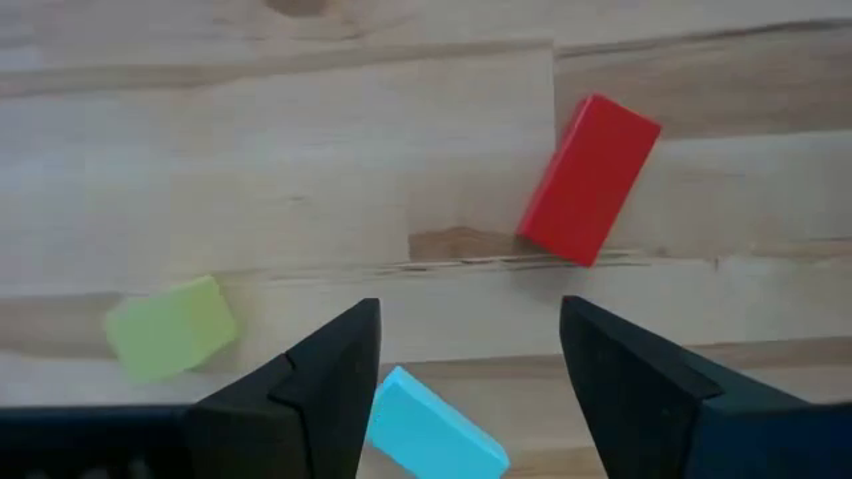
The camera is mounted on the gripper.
Which side of the teal bar at 433,425 would I tap, left or right as seen in the image, to move it farther from the red block at 586,180?
(A) right
(B) left
A
Which of the yellow-green cube at 171,326 or the red block at 586,180 does not have the other one to its right, from the camera's view?
(A) the red block
(B) the yellow-green cube
A
Someone facing the camera is told to glance toward the yellow-green cube at 171,326. With 12 o'clock straight ahead, should they glance nearer 3 o'clock or 9 o'clock?
(A) 9 o'clock
(B) 3 o'clock
B
